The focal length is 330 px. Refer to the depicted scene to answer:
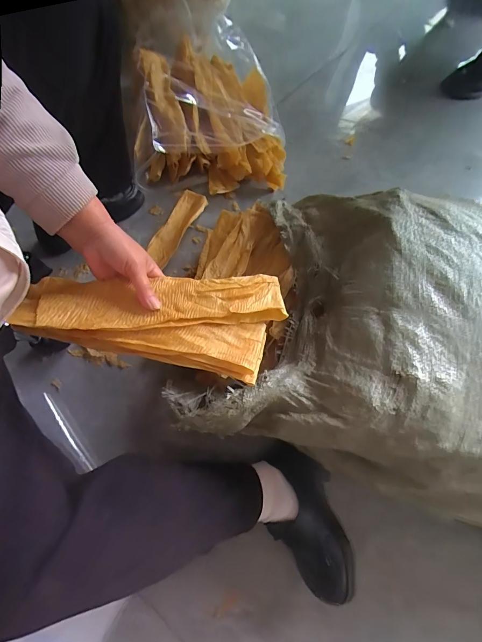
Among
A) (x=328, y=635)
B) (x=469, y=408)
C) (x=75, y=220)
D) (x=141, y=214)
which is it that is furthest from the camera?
(x=141, y=214)

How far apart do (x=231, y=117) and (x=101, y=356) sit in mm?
642

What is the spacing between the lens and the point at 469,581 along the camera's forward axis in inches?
22.85

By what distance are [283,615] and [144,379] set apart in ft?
1.60

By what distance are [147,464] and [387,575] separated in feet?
1.64

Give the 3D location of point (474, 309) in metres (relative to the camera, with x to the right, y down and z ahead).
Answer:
(0.325, -0.015, 0.459)

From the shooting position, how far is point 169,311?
1.319 feet

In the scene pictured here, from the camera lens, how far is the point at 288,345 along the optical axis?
561 mm

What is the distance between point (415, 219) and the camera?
494 mm

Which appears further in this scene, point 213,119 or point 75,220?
point 213,119

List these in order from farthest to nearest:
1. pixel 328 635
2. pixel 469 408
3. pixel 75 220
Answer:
pixel 328 635 → pixel 469 408 → pixel 75 220

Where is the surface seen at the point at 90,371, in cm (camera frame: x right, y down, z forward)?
(-31.2, 10.5, 68.2)

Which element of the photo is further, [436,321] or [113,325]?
[436,321]

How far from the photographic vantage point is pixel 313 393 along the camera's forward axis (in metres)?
0.47

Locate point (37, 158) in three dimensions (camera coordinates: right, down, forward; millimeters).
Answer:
(-217, -174, 353)

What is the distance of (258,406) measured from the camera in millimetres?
459

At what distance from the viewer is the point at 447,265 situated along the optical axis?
0.47 metres

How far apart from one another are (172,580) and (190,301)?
523mm

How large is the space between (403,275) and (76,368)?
63.0 cm

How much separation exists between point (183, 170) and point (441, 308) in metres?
0.64

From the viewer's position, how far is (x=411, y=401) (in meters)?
0.42

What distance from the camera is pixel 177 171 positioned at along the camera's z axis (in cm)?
79.7

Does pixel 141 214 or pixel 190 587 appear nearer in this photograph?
pixel 190 587
